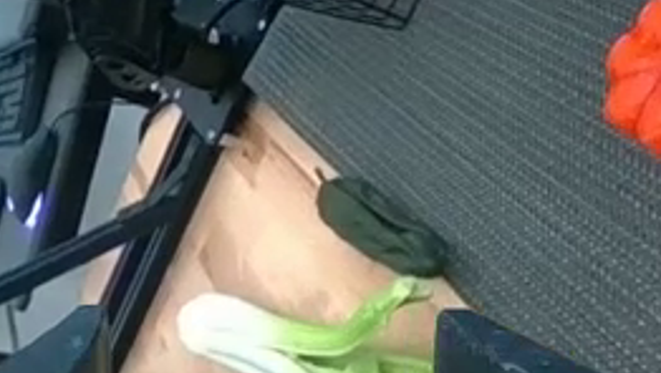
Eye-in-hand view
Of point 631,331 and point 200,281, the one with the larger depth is point 200,281.
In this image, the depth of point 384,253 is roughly 51.2 cm.
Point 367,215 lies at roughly 53.5 cm from the camera.
